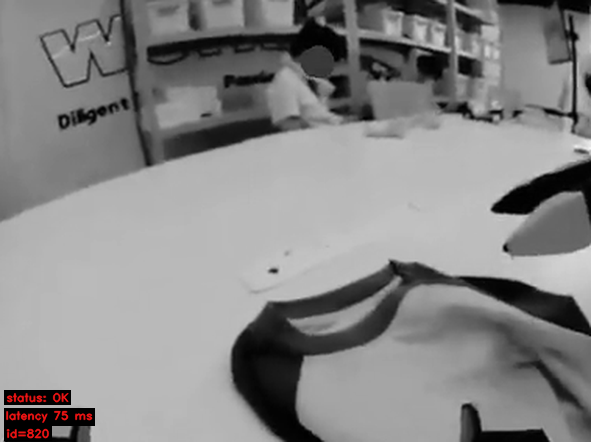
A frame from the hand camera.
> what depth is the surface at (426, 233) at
37.6 centimetres.
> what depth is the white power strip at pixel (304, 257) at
34.2 centimetres.
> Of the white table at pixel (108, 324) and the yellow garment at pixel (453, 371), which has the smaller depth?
The yellow garment.
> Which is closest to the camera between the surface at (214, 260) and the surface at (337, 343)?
The surface at (337, 343).
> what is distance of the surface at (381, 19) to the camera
240.6 centimetres.
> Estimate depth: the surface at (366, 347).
21.6 centimetres.
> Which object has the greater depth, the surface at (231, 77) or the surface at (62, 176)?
The surface at (231, 77).
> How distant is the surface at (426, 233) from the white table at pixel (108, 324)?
35.8 centimetres.
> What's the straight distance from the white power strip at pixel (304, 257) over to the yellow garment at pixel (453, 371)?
19.2 centimetres.
